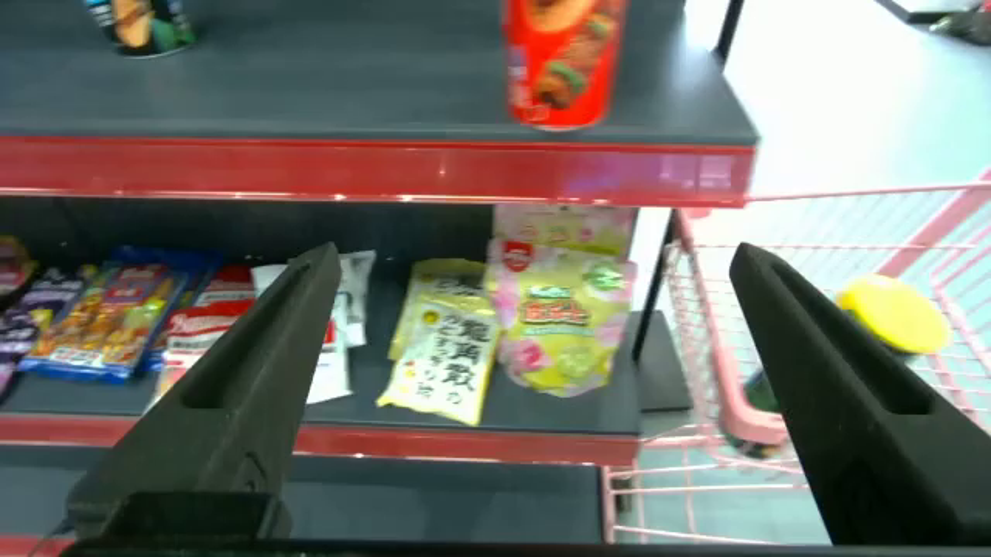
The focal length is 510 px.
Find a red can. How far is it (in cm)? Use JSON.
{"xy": [561, 59], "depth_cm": 29.4}
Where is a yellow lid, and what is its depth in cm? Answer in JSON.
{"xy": [894, 316], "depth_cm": 36.6}
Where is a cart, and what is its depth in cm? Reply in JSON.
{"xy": [730, 381], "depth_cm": 43.2}
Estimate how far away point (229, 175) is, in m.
0.343
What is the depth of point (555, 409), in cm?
65.7
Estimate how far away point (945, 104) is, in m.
2.337
